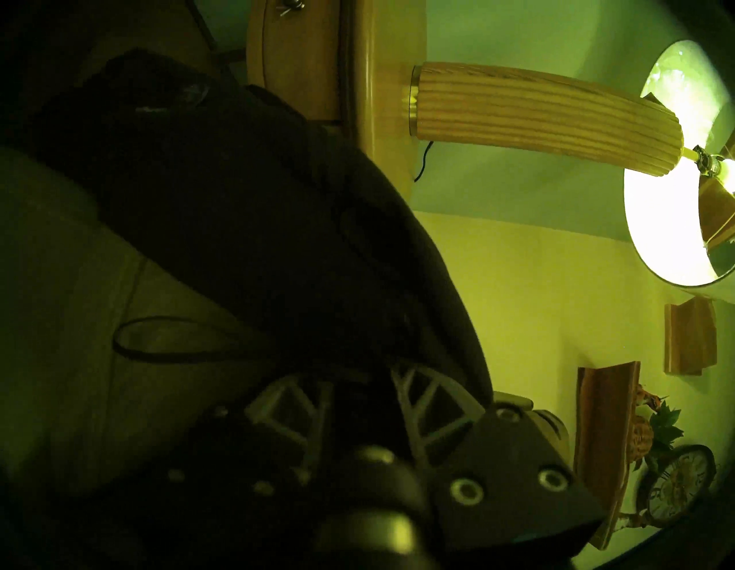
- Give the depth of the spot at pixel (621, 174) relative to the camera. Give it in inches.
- The depth is 31.3 inches.
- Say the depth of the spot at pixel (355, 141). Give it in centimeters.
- Around 23.7 centimeters.
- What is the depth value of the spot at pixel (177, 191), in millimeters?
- Close to 101 millimeters.
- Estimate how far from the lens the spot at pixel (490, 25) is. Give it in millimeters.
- The spot at pixel (490, 25) sits about 523 millimeters away.
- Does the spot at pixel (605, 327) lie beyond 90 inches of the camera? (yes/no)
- No
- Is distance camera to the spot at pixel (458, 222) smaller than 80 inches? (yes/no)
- Yes
